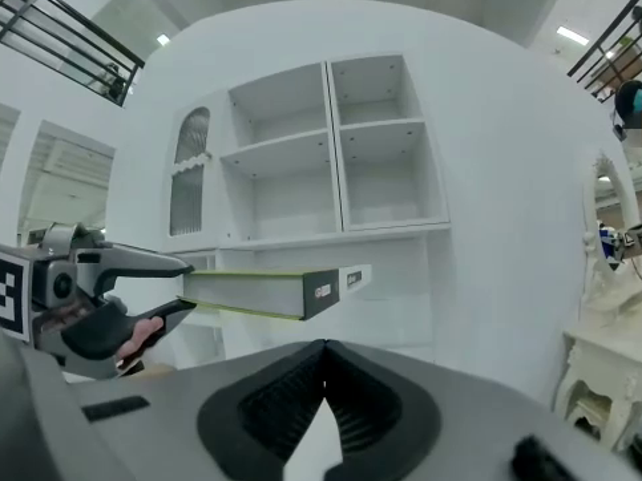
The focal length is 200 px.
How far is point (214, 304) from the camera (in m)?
0.159
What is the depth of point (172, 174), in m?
0.675
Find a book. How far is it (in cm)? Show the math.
Position in the image: (262, 291)
Opposite edges: (275, 270), (276, 317)
Size in the image = sqrt((276 - 275)^2 + (317 - 270)^2) = 47 px
Real size ≈ 3.3 cm
Distance = focal length * real size / size in the image = 200 * 3.3 / 47 = 14.0 cm
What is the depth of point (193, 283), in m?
0.170
